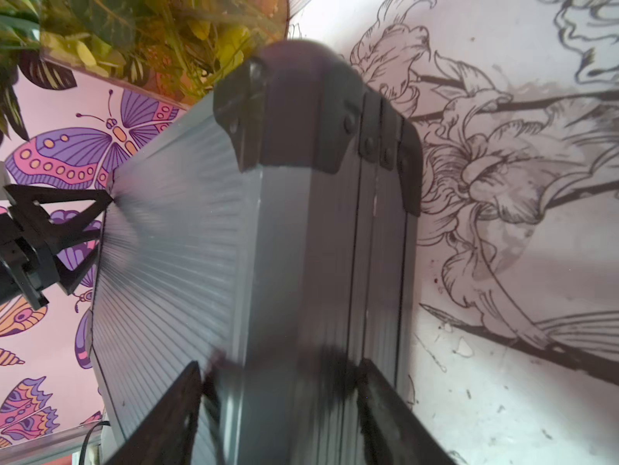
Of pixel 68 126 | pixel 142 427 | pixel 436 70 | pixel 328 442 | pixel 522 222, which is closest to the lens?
pixel 142 427

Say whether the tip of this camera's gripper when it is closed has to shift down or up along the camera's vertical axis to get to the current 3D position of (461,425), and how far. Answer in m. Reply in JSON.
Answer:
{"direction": "down", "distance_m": 0.031}

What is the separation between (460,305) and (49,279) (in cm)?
31.7

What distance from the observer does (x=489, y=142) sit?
132mm

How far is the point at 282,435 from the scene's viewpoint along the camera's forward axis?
0.232 feet

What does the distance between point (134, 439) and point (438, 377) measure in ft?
0.427

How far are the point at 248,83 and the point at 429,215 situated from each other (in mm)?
110

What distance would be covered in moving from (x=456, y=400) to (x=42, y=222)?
332mm

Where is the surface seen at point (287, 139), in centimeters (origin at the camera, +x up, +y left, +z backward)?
(2.4, 0.7, -7.3)

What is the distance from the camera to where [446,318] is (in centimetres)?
13.6

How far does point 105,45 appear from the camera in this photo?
0.177m

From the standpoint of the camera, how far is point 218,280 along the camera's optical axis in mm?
88

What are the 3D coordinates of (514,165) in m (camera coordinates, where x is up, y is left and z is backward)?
(0.027, -0.088, -0.125)

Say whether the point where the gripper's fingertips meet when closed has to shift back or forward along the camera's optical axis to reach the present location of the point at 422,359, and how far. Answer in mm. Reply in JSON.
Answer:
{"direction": "forward", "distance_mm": 45}

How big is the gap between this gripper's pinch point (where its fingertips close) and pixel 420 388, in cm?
8.3

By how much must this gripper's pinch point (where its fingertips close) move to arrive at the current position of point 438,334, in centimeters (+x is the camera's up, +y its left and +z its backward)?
(0.3, -7.3, -4.2)

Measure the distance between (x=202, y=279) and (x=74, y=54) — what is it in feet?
0.663

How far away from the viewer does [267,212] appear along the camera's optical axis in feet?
0.241

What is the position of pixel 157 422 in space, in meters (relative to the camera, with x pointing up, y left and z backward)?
(-0.046, 0.039, -0.063)

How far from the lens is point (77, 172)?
1.234 feet

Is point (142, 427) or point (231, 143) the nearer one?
point (142, 427)

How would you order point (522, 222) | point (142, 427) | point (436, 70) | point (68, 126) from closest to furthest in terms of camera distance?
point (142, 427), point (522, 222), point (436, 70), point (68, 126)

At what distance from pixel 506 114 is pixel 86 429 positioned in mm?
866

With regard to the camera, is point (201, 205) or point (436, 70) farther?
point (436, 70)

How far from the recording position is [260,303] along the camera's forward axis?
2.85 inches

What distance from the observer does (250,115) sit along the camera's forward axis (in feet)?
0.255

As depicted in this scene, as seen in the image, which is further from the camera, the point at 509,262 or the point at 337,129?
the point at 509,262
